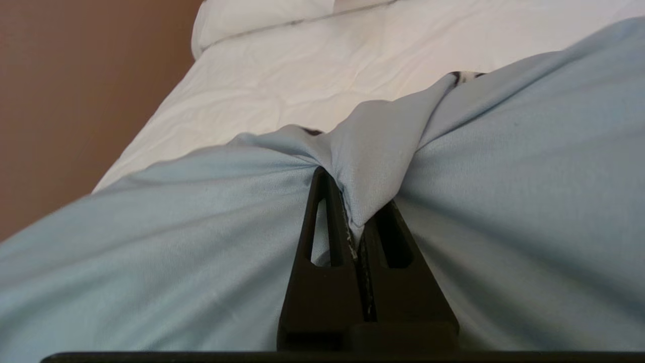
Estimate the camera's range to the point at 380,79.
76.6 cm
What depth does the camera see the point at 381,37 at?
86.1 cm
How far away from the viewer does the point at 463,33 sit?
75.1 cm
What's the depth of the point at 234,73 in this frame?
104.0 cm
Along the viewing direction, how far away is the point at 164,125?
101.2 cm
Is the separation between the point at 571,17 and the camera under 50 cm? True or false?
False
